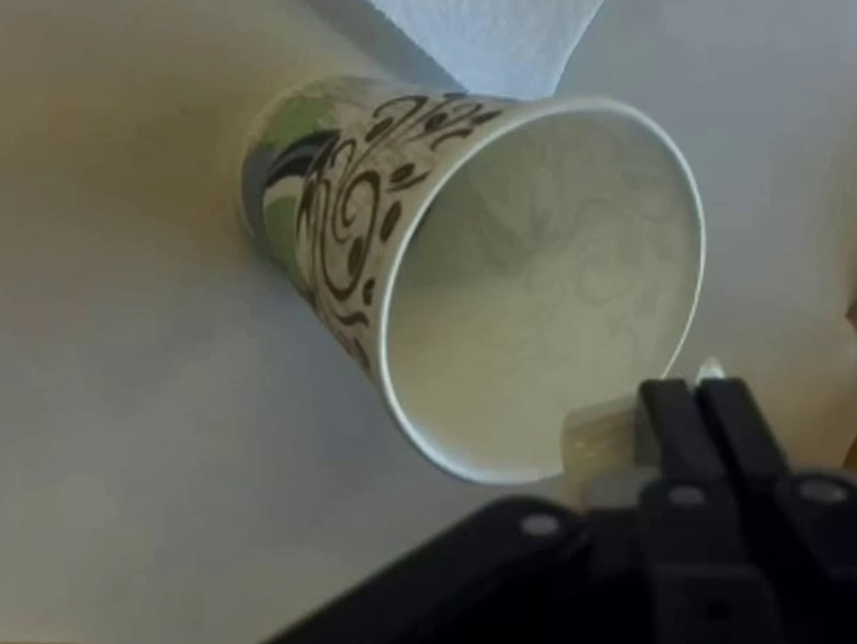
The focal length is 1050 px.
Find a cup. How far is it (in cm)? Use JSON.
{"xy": [479, 225], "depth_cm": 31.7}
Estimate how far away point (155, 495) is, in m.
0.327
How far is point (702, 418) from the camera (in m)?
0.153
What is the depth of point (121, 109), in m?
0.278
